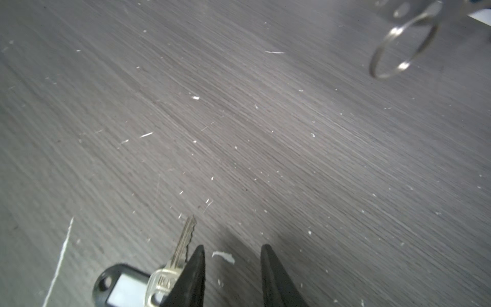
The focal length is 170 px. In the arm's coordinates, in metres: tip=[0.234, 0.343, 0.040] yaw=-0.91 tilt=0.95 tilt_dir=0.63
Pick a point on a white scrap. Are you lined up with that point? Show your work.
White scrap: pixel (223, 256)
Going straight down, the gripper lands at: (235, 253)
Offset right in the image ≈ -0.009 m
Offset up in the image ≈ -0.002 m
Image right, in the arm's axes = (cos(yaw), sin(yaw)) = (cos(-0.91), sin(-0.91)) = (0.614, -0.790)
Image up, in the arm's axes = (-sin(yaw), cos(yaw)) = (0.790, 0.614)
Move = offset right × image right + offset up × image up = -0.009 × (0.614, -0.790) + (-0.002) × (0.790, 0.614) = (-0.007, 0.006) m
Goal = tip + move = (0.234, 0.343) + (-0.007, 0.006) = (0.227, 0.349) m
Distance to move = √((-0.007)² + 0.006²) = 0.009 m
Lined up (within 0.02 m)? 0.009 < 0.02, so yes
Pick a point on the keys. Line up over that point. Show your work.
Keys: pixel (180, 247)
Going straight down, the gripper lands at: (235, 253)
Offset right in the image ≈ -0.038 m
Offset up in the image ≈ 0.003 m
Image right, in the arm's axes = (cos(yaw), sin(yaw)) = (cos(-0.91), sin(-0.91)) = (0.614, -0.790)
Image up, in the arm's axes = (-sin(yaw), cos(yaw)) = (0.790, 0.614)
Move = offset right × image right + offset up × image up = -0.038 × (0.614, -0.790) + 0.003 × (0.790, 0.614) = (-0.021, 0.032) m
Goal = tip + move = (0.234, 0.343) + (-0.021, 0.032) = (0.213, 0.375) m
Distance to move = √((-0.021)² + 0.032²) = 0.038 m
Lined up already (within 0.02 m)? 0.038 ≥ 0.02, so no
